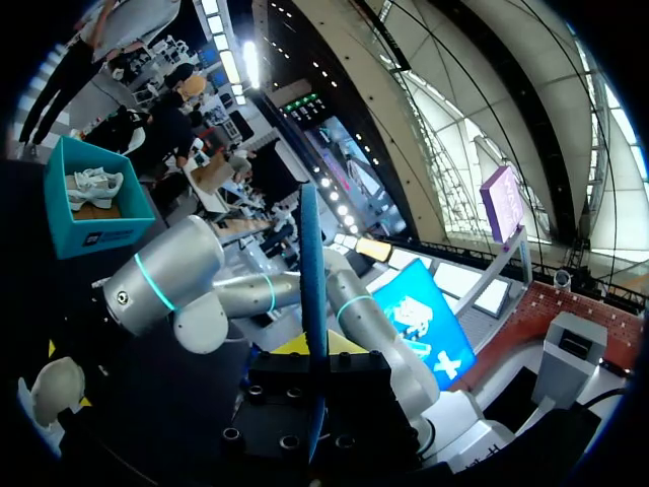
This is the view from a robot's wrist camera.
sensor-to-surface at x=403, y=201 distance: 20 ft
foreground pick, the surface at x=442, y=327 vs the surface at x=348, y=72: the surface at x=442, y=327
the surface at x=453, y=240 camera distance: 17 ft
3D dist the surface at x=348, y=72 to the surface at x=192, y=144: 16 ft
depth at the surface at x=474, y=179: 14 ft
the surface at x=372, y=256 depth from viewpoint: 19 ft
